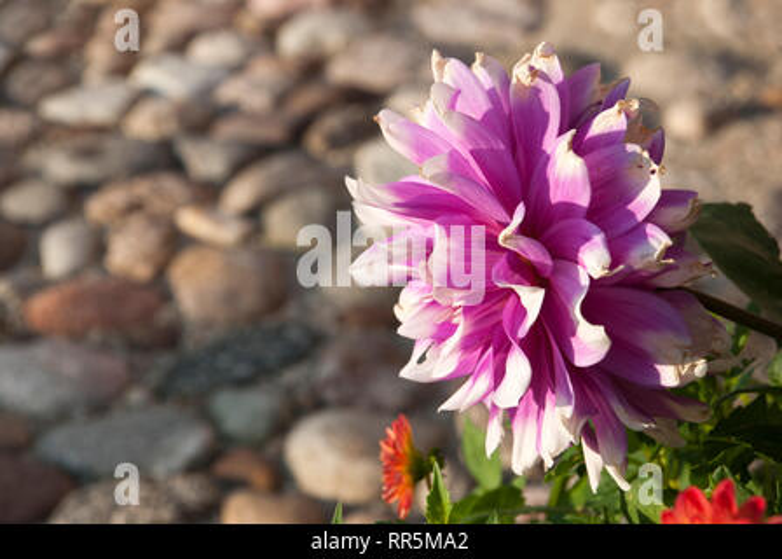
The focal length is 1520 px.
- How long is the red flower at (400, 465) in reality? Measure in inches. Number only.
= 1.7
- How long does the gray stone at (130, 442) measure from end to end? Measure in inches. Number only.
= 5.4
- Using depth, how far is the red flower at (400, 465) from the dahlia petal at (533, 116)? Measure in inches. Number only.
= 7.3
- whats closer to the camera the dahlia petal at (533, 116) or the gray stone at (130, 442)
= dahlia petal
- What's the camera's distance to the red flower at (400, 465)? Measure in inches. Number only.
= 25.3
